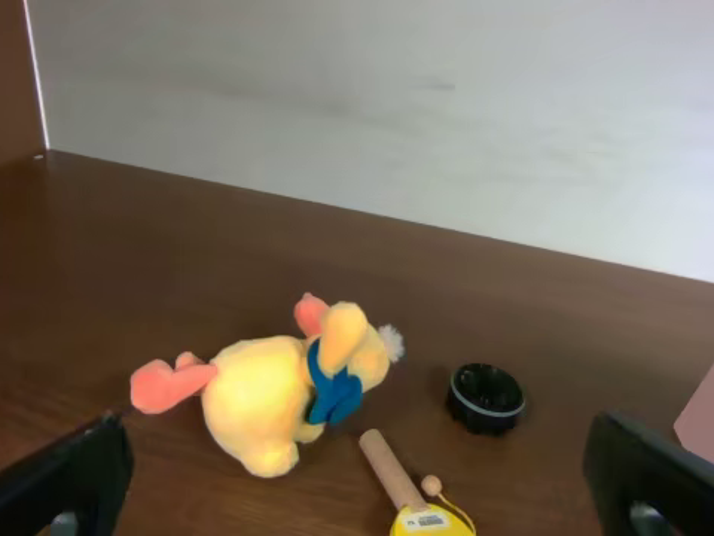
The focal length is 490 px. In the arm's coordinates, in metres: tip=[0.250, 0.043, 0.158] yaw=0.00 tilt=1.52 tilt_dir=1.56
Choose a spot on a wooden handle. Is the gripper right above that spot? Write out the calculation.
Wooden handle: at (394, 478)
Spot straight below the gripper: below the image
Gap right in the image ≈ 0.042 m
Gap up in the image ≈ 0.115 m
Image right, in the arm's axes = (cos(yaw), sin(yaw)) = (cos(0.00), sin(0.00)) = (1.000, 0.000)
Image up, in the arm's axes = (-sin(yaw), cos(yaw)) = (0.000, 1.000)
Move = gap right × image right + gap up × image up = 0.042 × (1.000, 0.000) + 0.115 × (0.000, 1.000) = (0.042, 0.115) m
Target = tip + move = (0.250, 0.043) + (0.042, 0.115) = (0.292, 0.158) m
Length of the move = √(0.042² + 0.115²) = 0.122 m
Lined up (within 0.02 m)? 0.122 ≥ 0.02, so no
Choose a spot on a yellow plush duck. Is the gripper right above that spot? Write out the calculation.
Yellow plush duck: at (281, 384)
Spot straight below the gripper: below the image
Gap right in the image ≈ -0.028 m
Gap up in the image ≈ 0.134 m
Image right, in the arm's axes = (cos(yaw), sin(yaw)) = (cos(0.00), sin(0.00)) = (1.000, 0.000)
Image up, in the arm's axes = (-sin(yaw), cos(yaw)) = (0.000, 1.000)
Move = gap right × image right + gap up × image up = -0.028 × (1.000, 0.000) + 0.134 × (0.000, 1.000) = (-0.028, 0.134) m
Target = tip + move = (0.250, 0.043) + (-0.028, 0.134) = (0.222, 0.177) m
Length of the move = √((-0.028)² + 0.134²) = 0.137 m
Lined up (within 0.02 m)? 0.137 ≥ 0.02, so no
